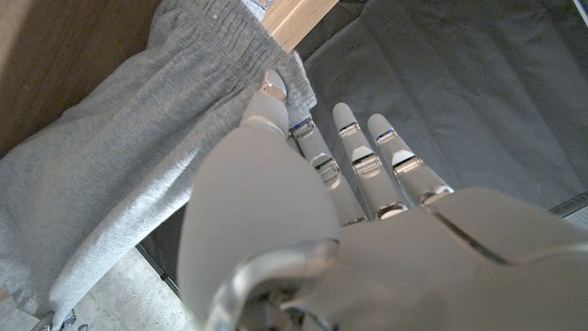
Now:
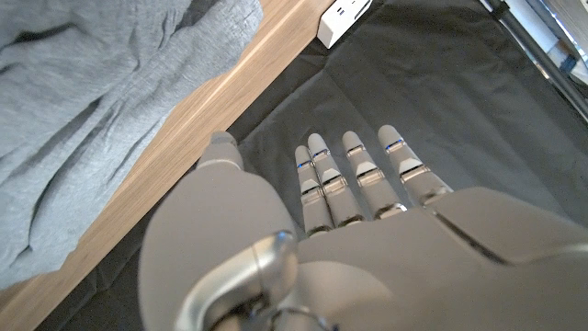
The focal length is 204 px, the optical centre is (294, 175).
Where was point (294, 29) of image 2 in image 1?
out of view
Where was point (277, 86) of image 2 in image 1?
[317, 33]
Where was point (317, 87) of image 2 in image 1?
[351, 34]
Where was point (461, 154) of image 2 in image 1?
[478, 103]
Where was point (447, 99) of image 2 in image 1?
[475, 49]
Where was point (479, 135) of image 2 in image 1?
[499, 87]
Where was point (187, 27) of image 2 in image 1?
out of view
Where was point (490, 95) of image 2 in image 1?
[521, 46]
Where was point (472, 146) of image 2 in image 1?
[490, 97]
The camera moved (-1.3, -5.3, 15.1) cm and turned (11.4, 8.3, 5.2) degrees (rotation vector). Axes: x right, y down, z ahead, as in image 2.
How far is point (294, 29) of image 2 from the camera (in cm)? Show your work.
Same point in image 1: out of view, so can't triangulate
Estimated depth ≈ 41.3 cm
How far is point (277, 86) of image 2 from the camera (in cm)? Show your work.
Same point in image 1: (317, 33)
Lens distortion: small, but non-square pixels can throw off triangulation
Estimated depth ≈ 53.2 cm
